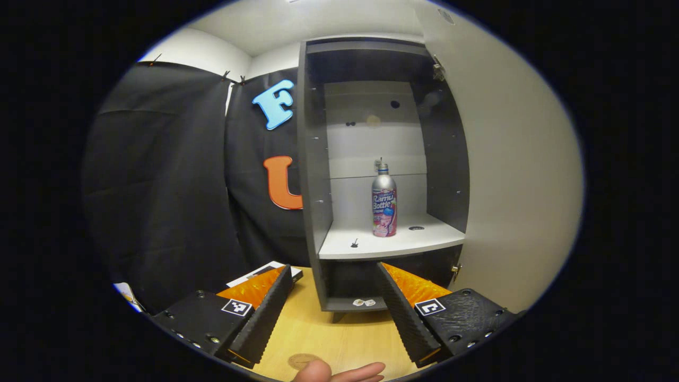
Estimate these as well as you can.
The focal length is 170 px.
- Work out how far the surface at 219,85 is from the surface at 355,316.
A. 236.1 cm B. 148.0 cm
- B.
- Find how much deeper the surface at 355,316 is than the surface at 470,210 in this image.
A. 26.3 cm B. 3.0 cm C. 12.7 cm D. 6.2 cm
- C.
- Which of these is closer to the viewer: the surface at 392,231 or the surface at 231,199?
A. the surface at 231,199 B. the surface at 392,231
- B.
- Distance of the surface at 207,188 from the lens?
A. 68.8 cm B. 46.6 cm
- A.
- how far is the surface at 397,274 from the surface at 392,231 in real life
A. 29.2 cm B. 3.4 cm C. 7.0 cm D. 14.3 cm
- A.
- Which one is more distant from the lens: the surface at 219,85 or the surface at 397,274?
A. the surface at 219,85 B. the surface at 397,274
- A.
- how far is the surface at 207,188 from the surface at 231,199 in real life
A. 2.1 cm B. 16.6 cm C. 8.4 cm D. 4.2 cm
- B.
